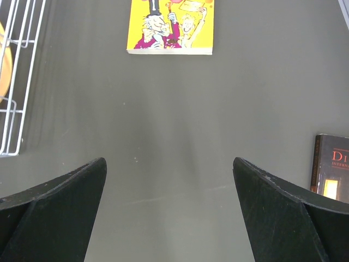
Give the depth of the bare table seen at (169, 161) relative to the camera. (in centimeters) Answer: 30.0 centimeters.
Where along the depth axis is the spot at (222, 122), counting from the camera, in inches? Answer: 11.9 inches.
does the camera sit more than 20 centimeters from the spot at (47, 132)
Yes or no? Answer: Yes.
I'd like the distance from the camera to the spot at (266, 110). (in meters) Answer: 0.301 meters.
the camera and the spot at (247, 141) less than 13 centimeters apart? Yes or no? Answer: No.
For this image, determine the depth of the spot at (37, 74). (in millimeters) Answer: 338 millimeters.
